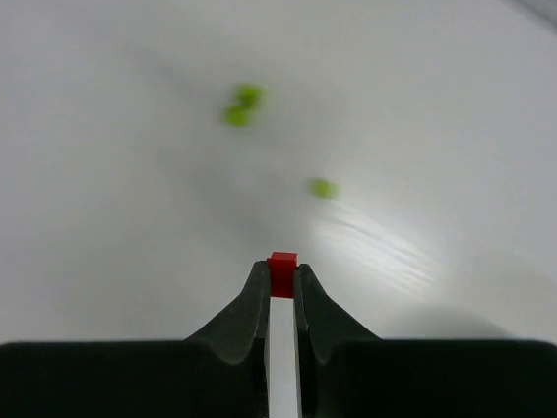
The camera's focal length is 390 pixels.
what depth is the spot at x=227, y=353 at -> 0.064 metres.
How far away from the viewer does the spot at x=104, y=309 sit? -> 0.291 metres.
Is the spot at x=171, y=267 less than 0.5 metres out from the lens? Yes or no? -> Yes.
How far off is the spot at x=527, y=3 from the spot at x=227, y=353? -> 0.311 metres.
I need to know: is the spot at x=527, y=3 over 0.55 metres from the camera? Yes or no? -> No.
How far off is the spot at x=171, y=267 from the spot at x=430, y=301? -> 0.193 metres.
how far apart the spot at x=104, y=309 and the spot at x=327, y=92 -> 0.227 metres.
